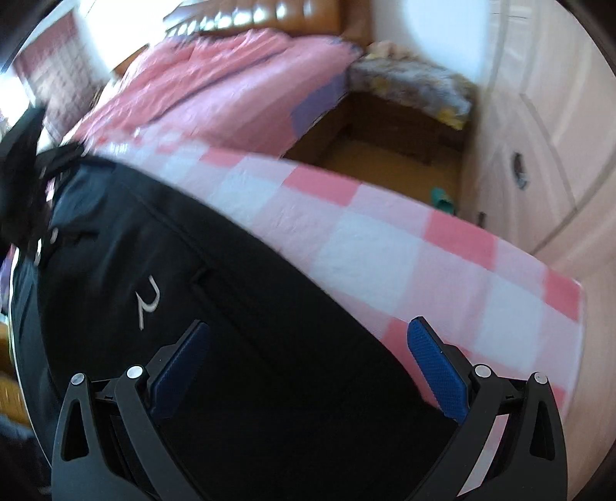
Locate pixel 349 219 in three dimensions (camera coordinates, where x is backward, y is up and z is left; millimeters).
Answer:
(-159, 24, -27)

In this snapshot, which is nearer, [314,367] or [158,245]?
[314,367]

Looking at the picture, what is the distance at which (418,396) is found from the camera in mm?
101

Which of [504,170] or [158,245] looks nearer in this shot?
[158,245]

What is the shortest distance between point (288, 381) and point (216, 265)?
82 mm

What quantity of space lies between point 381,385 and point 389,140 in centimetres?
123.7

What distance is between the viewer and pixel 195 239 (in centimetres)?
15.5

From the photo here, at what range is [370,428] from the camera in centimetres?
9.6

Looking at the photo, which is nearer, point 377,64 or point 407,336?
point 407,336

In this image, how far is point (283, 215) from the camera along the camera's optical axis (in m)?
0.168

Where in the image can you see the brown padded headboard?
(269, 15)

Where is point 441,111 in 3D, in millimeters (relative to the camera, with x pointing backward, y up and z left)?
(-758, 614, -563)

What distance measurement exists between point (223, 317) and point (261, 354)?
0.031 m

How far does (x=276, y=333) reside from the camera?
4.73 inches

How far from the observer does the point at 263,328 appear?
121 mm

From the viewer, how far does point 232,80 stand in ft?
2.070

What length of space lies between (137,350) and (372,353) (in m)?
0.154

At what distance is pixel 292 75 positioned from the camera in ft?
2.074
